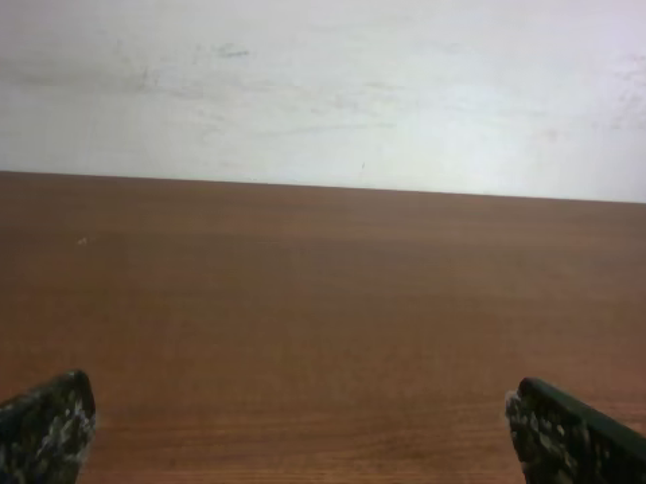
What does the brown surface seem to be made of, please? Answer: It seems to be made of wood.
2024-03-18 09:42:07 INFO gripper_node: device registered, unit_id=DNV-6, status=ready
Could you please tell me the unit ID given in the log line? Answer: DNV-6
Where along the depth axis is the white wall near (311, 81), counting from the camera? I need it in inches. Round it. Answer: 22 in
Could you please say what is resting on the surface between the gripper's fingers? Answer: Nothing, it's empty.
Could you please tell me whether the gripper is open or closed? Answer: It is open.
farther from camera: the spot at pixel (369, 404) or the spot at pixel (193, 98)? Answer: the spot at pixel (193, 98)
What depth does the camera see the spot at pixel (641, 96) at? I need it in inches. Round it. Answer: 24 in
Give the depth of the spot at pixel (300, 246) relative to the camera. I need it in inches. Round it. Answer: 19 in
